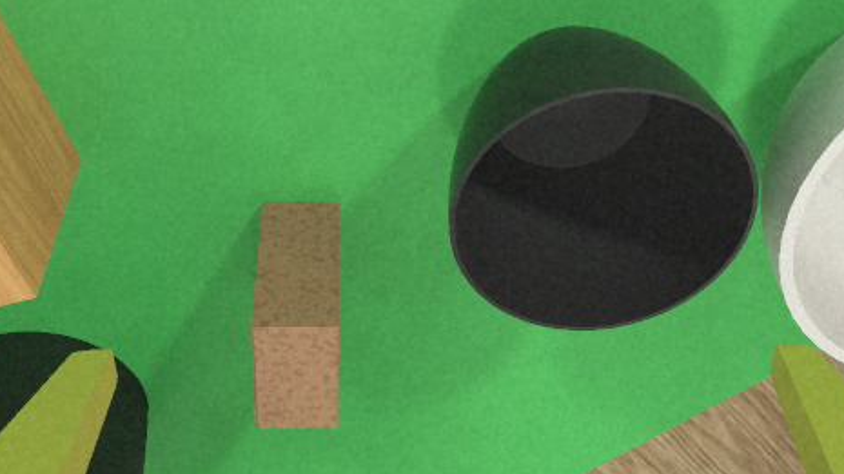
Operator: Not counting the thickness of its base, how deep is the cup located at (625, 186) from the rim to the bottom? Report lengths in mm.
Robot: 49
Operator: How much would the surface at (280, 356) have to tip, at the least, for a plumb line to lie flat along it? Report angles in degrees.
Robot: 90
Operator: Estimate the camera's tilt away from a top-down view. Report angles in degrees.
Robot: 41
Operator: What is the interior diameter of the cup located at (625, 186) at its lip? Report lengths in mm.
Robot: 70
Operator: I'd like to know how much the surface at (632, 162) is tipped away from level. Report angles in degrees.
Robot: 65
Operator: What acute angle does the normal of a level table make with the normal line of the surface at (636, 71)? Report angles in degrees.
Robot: 85
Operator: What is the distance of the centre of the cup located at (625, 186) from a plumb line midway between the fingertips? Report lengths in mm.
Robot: 74
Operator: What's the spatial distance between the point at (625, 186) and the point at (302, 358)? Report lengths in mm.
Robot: 99
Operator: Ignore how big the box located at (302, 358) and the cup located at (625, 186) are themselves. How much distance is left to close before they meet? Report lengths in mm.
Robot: 35
